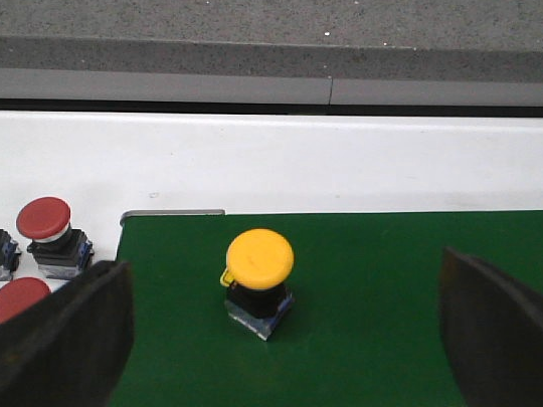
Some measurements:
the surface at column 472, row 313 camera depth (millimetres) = 97
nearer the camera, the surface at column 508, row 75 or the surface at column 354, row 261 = surface at column 354, row 261
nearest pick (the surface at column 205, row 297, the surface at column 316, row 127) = surface at column 205, row 297
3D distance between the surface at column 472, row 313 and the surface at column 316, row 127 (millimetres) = 460
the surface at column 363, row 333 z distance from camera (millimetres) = 331
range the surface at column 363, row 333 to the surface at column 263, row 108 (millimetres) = 308
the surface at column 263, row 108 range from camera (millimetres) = 559
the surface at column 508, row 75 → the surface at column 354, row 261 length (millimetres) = 287
